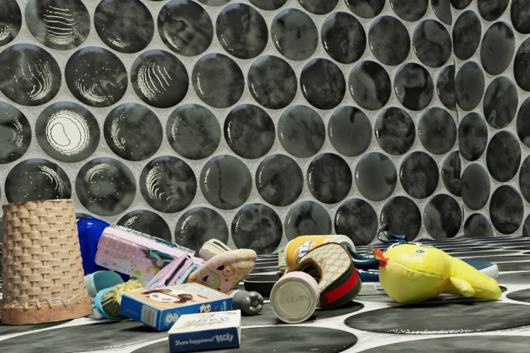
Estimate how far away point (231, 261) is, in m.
1.36
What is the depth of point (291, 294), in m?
0.88
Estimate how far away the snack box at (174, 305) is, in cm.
97.3
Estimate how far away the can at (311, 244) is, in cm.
128.0
